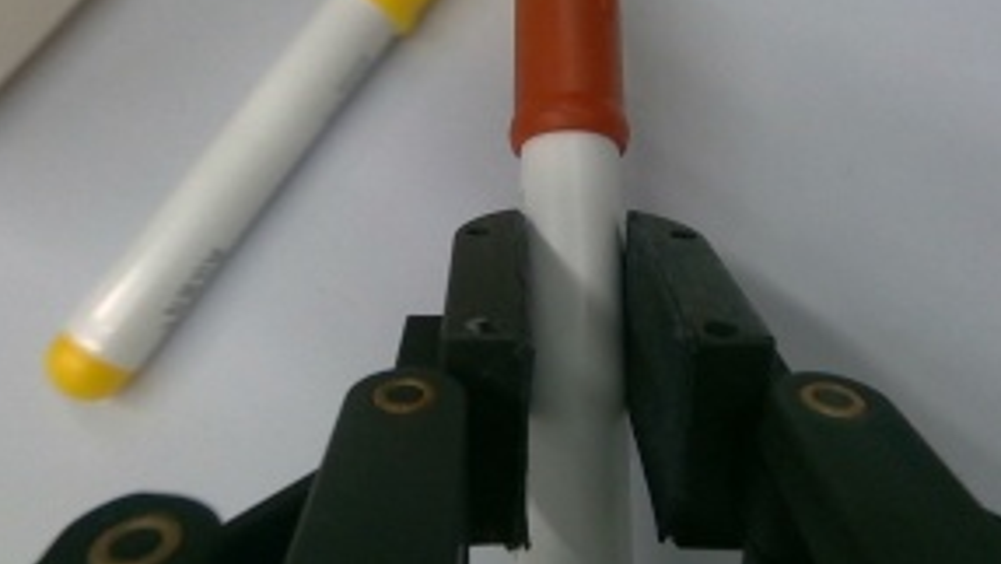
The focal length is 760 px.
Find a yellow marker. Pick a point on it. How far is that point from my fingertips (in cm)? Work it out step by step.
Where the fingertips would meet: pixel (556, 262), depth ≈ 11.2 cm
Yellow marker: pixel (281, 120), depth ≈ 14.1 cm
Forward = object depth - fingertip depth = 14.1 - 11.2 = 2.9 cm
Right of the fingertips ≈ -4.9 cm
Down from the fingertips ≈ -2.4 cm
Distance = √(forward² + right² + down²) = √(2.9² + (-4.9)² + (-2.4)²) = 6.2 cm
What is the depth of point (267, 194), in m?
0.143
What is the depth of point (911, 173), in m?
0.132
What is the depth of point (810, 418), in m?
0.065
